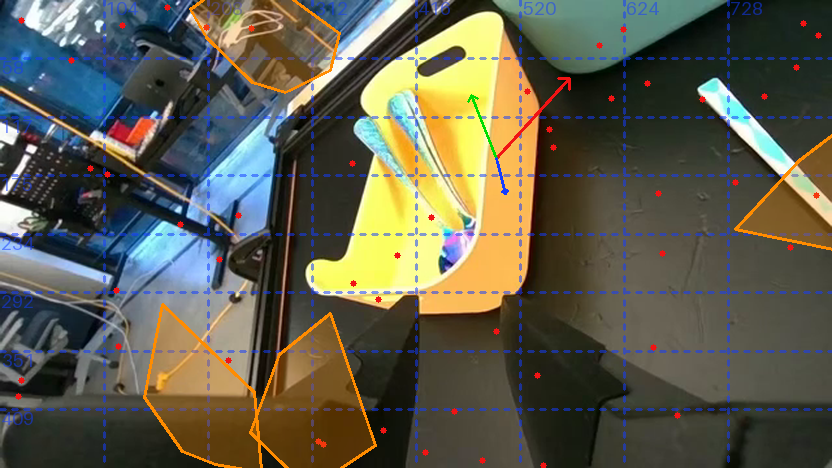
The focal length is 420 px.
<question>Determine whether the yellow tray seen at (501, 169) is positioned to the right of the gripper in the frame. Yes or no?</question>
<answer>Yes</answer>
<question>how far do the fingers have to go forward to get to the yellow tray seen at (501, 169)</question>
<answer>5.3 inches</answer>
